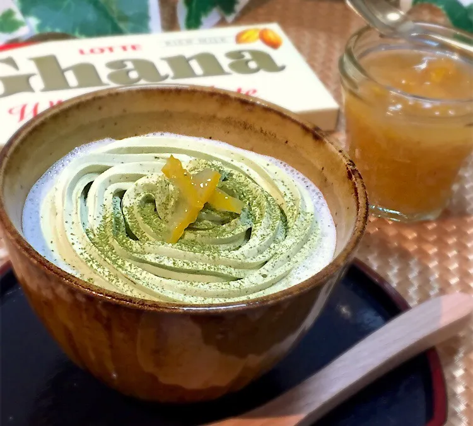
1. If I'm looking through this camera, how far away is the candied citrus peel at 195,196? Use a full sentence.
The candied citrus peel at 195,196 sits 25.8 centimeters from the camera.
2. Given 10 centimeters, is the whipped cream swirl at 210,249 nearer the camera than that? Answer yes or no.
no
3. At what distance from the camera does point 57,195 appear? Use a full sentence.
Measured from the camera, point 57,195 is 26.0 centimeters away.
